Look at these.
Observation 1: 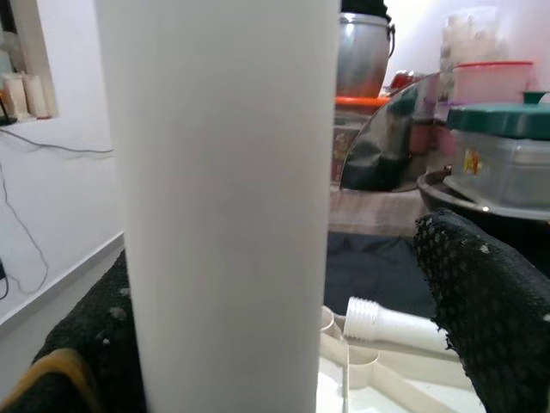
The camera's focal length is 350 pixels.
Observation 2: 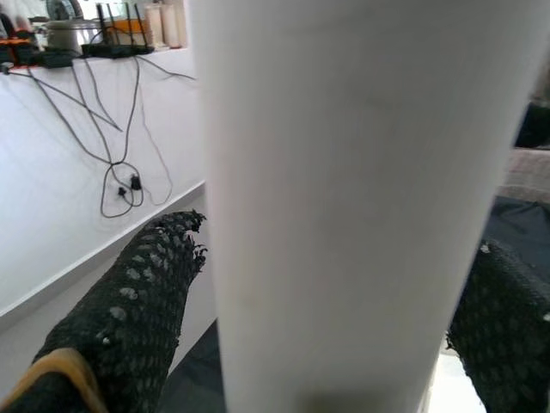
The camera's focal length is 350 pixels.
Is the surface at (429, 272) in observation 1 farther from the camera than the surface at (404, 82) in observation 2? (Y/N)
Y.

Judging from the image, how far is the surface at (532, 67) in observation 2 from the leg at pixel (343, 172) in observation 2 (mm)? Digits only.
24

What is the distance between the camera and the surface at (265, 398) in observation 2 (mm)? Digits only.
66

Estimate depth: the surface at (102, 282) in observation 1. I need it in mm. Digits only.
66

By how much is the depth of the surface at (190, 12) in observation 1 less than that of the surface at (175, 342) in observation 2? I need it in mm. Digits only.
25

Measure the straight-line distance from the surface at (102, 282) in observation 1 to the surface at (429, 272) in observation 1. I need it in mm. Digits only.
74

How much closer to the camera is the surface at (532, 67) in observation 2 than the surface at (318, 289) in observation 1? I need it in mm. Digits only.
23

